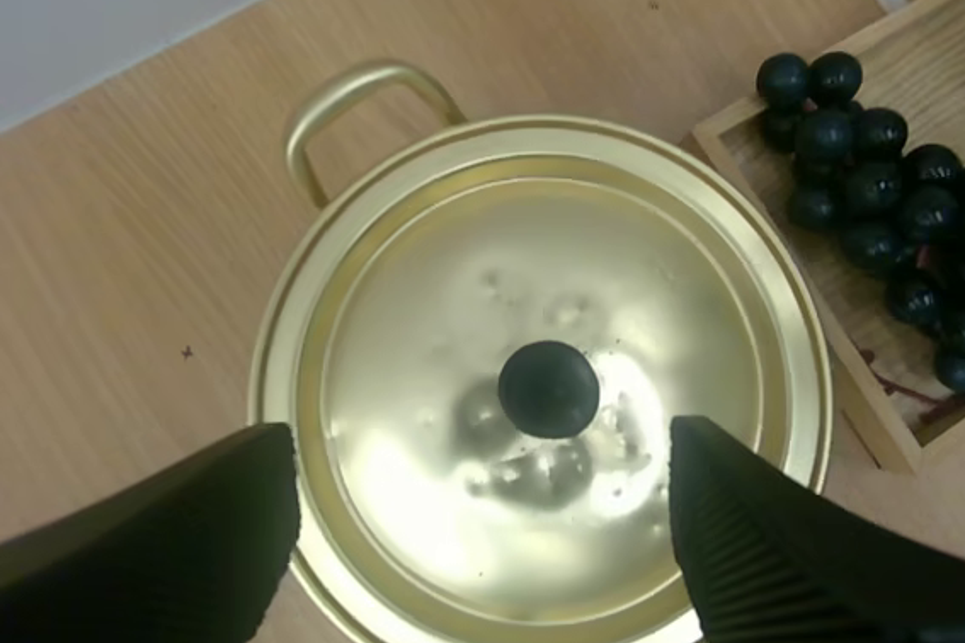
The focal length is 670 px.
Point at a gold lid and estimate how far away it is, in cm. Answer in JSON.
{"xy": [494, 558], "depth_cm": 19.0}
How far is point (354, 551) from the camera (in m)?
0.187
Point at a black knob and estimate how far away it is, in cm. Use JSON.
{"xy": [550, 392], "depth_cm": 17.0}
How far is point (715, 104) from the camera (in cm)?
29.3
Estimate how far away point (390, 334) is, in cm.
19.8
